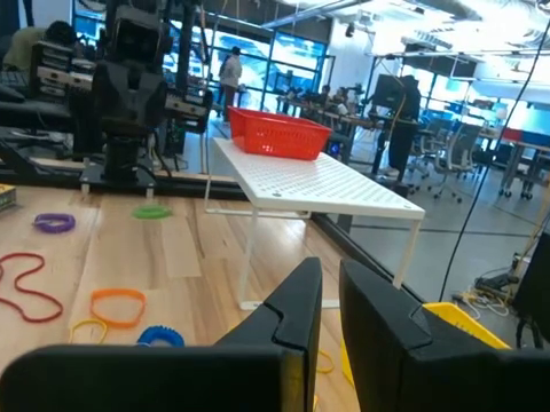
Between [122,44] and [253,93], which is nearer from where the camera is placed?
[122,44]

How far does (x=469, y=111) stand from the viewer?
160.22 inches

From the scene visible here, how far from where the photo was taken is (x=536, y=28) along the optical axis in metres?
3.812

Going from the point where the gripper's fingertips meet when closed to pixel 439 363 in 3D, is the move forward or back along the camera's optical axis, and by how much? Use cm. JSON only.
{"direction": "back", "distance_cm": 6.0}

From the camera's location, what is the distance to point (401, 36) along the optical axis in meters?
4.166

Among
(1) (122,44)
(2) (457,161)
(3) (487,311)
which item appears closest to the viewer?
(1) (122,44)

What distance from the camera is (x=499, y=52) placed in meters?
3.901

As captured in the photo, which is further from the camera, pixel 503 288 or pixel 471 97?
pixel 471 97

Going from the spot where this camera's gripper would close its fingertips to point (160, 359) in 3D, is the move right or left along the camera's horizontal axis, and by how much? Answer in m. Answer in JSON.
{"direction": "left", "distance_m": 0.029}

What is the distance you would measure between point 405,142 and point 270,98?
1.618 m

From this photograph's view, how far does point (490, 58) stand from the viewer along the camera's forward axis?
399.6cm

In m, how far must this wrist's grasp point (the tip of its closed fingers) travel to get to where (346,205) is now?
0.310

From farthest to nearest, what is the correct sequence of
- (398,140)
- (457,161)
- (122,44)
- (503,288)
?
(457,161) > (398,140) > (503,288) > (122,44)

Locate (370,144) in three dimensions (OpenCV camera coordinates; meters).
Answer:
(1.005, -0.641, 3.827)

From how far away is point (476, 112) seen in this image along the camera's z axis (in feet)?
13.344

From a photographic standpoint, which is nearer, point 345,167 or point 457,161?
point 345,167

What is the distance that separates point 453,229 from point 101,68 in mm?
3798

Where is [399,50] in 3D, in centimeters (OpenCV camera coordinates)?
(145.8, -181.6, 424.2)

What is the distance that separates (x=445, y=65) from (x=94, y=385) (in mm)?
4853

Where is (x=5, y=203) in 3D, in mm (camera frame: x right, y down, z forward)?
(-388, -4, 558)

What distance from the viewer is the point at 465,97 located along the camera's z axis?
13.242ft

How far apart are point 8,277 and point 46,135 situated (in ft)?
2.638

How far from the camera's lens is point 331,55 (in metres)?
4.260

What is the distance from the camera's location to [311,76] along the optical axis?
426.0cm

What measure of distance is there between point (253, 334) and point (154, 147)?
70.2cm

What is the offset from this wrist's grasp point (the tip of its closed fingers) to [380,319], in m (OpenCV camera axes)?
(0.002, 0.002, -0.040)

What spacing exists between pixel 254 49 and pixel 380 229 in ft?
8.015
